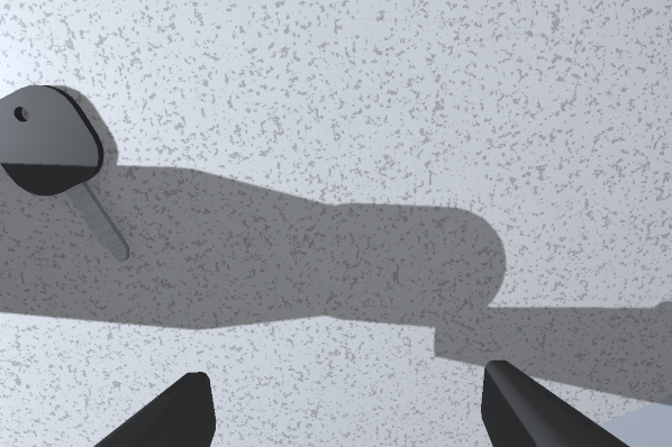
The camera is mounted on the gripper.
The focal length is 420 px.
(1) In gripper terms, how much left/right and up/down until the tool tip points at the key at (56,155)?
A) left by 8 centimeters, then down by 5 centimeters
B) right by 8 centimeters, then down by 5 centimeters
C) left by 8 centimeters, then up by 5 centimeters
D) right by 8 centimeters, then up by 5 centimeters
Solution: C
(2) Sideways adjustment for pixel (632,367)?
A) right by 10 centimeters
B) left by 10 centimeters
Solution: A
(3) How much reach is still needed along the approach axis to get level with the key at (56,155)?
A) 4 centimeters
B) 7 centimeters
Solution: A
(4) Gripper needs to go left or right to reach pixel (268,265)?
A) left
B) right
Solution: A
